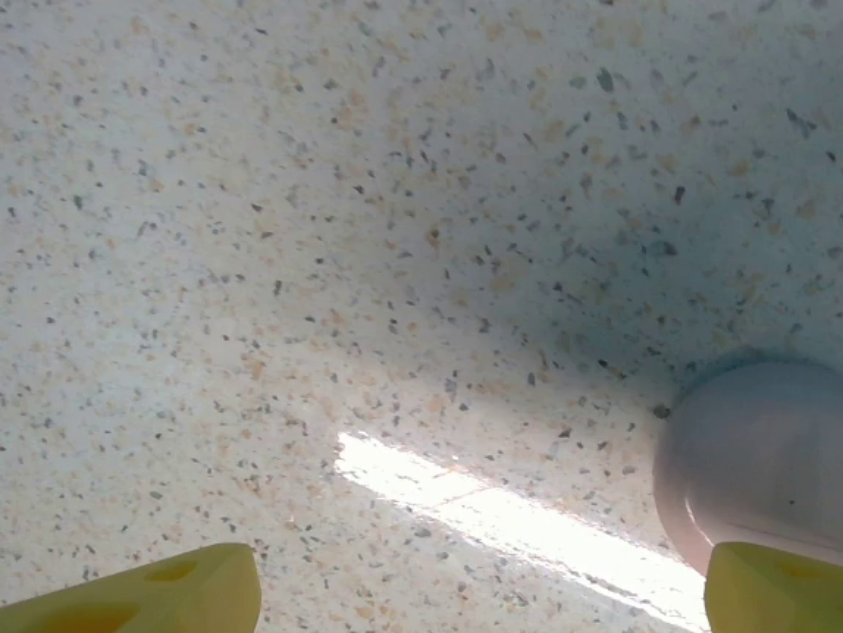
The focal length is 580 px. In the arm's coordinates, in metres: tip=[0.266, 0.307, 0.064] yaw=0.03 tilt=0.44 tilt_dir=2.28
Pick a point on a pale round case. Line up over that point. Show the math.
Pale round case: pixel (792, 467)
Going straight down, the gripper lands at: (538, 473)
Error right in the image ~ 0.056 m
Error up in the image ~ 0.005 m
Image right, in the arm's axes = (cos(yaw), sin(yaw)) = (cos(0.03), sin(0.03)) = (1.000, 0.030)
Image up, in the arm's axes = (-sin(yaw), cos(yaw)) = (-0.030, 1.000)
Move = error right * image right + error up * image up = 0.056 * (1.000, 0.030) + 0.005 * (-0.030, 1.000) = (0.056, 0.007) m
Target = tip + move = (0.266, 0.307) + (0.056, 0.007) = (0.322, 0.314) m
Length of the move = sqrt(0.056**2 + 0.007**2) = 0.056 m
Already lined up (within 0.02 m)? 0.056 >= 0.02, so no
